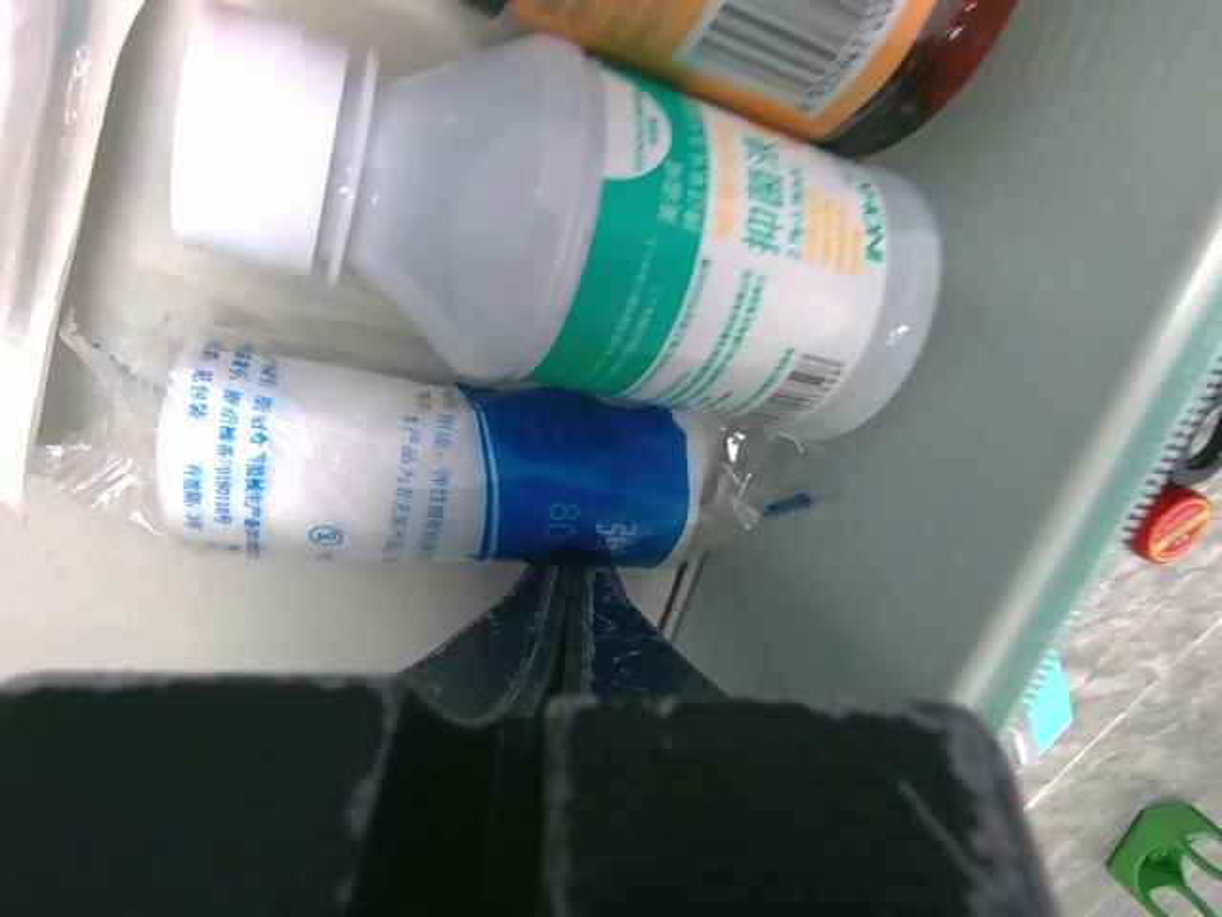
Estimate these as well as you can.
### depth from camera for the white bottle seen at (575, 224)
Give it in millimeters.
Around 87 mm.

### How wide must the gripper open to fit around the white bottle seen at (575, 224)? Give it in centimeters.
Around 4.1 cm.

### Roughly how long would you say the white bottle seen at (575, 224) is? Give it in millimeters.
Around 99 mm.

